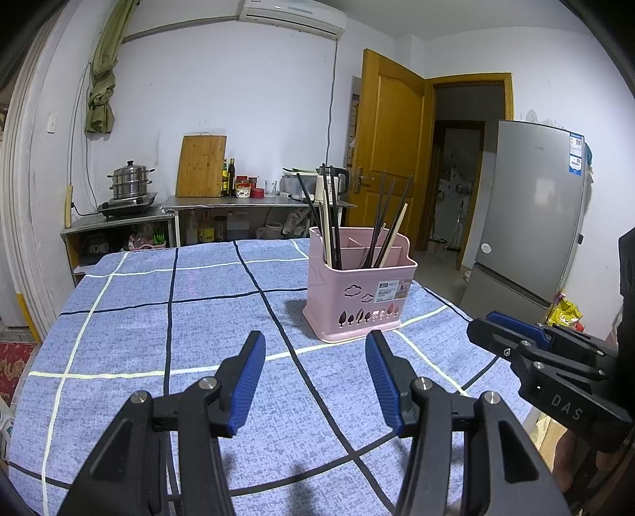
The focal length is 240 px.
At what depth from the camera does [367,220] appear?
1.773 metres

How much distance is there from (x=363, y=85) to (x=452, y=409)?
1.860 meters

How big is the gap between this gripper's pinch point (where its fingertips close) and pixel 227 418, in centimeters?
7.3

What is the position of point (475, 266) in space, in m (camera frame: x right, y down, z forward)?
(0.834, -0.030, 1.061)

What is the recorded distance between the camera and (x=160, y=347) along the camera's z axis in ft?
0.880

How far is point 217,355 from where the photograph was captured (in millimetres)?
279

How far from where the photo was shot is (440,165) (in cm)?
310.6

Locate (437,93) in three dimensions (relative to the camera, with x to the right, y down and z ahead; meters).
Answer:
(1.794, -2.602, 2.500)

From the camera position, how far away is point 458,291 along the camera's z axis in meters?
2.198

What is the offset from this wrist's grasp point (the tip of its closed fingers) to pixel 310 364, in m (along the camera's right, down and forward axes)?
(-0.003, 0.077, 0.154)

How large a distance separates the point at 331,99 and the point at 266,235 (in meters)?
1.231

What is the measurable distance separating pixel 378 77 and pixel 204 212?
1.570 m

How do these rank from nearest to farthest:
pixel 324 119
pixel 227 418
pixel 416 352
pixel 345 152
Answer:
1. pixel 227 418
2. pixel 416 352
3. pixel 324 119
4. pixel 345 152

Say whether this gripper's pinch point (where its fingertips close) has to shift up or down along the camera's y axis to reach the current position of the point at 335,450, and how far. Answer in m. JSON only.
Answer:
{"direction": "down", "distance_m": 0.128}

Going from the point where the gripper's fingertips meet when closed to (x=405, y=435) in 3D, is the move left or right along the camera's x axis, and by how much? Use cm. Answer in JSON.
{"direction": "right", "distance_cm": 3.0}

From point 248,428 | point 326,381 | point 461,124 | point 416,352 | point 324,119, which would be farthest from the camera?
point 461,124

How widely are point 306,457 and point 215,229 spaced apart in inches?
62.49

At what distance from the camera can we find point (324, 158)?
70.79 inches

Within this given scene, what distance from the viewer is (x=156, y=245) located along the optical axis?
1110 millimetres

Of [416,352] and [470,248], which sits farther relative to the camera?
[470,248]

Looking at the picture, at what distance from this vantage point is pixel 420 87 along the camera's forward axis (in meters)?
1.468

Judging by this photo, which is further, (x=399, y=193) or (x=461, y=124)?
(x=461, y=124)

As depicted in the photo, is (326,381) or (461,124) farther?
(461,124)

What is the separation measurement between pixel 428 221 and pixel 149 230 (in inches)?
134.96

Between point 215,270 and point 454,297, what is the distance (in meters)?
2.258

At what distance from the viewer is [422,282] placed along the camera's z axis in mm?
2311

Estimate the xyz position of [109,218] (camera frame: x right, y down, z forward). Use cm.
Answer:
(-108.5, -28.6, 93.6)
